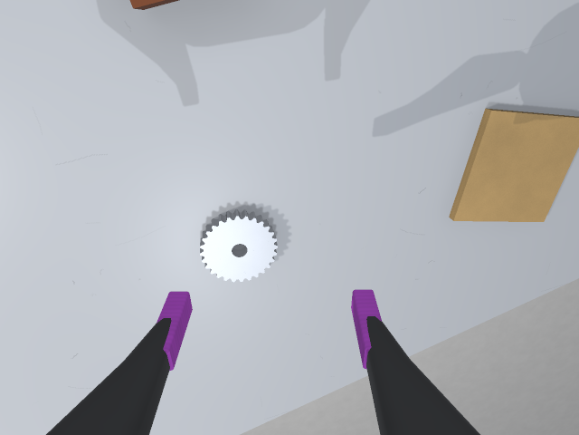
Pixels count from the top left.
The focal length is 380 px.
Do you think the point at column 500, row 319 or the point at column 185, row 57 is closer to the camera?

The point at column 185, row 57

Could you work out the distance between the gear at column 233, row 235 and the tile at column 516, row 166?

~22.6 centimetres

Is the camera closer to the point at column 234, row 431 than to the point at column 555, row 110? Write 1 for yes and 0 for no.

0

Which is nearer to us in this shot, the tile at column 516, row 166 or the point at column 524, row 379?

The tile at column 516, row 166

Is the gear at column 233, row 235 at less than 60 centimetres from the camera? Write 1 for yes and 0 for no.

1

